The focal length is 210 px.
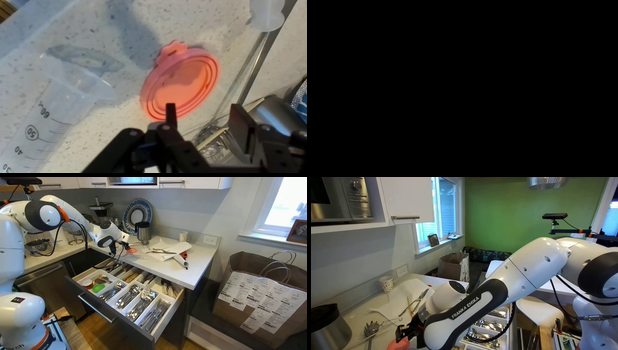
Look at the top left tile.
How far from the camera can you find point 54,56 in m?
0.14

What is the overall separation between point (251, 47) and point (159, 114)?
0.14 meters

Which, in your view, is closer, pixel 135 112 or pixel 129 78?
pixel 129 78

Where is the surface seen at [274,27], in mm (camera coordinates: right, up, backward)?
(122, 59, -209)

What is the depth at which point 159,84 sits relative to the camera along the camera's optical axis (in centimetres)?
20.7

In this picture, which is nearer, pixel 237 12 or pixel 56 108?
pixel 56 108

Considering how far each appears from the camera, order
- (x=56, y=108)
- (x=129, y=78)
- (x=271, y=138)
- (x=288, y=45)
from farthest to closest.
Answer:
(x=288, y=45)
(x=129, y=78)
(x=56, y=108)
(x=271, y=138)

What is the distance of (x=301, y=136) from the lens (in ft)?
0.36

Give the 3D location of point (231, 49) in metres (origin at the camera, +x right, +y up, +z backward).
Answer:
(0.088, 0.041, -0.237)

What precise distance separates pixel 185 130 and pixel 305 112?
31.6cm

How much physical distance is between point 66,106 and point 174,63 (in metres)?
0.10

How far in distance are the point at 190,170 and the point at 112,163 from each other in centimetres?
3.5

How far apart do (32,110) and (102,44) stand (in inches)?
2.51

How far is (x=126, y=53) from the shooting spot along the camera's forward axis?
168mm

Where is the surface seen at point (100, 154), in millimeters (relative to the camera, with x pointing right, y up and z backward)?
(-25, -32, -100)

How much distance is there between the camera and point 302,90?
469 millimetres

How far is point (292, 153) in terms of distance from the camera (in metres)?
0.11

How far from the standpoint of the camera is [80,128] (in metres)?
0.20

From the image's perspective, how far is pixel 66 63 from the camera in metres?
0.15

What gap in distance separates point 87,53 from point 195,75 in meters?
0.12

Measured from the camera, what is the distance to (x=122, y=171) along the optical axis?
0.315ft

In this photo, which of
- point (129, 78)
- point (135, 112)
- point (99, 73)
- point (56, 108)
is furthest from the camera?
point (135, 112)

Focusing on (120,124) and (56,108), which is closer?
(56,108)
